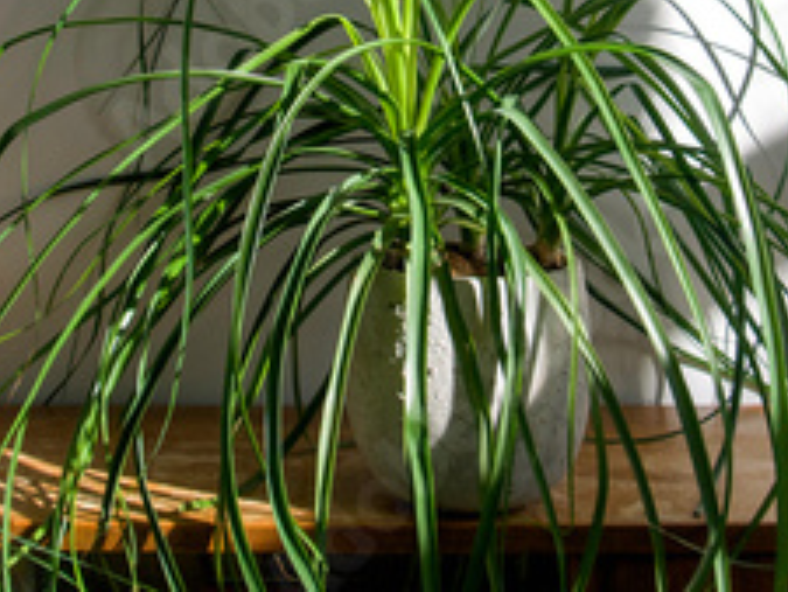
The depth of the plant pot at [453, 401] is 135 cm.
Looking through the camera, the point at [127, 29] is about 164 cm away.
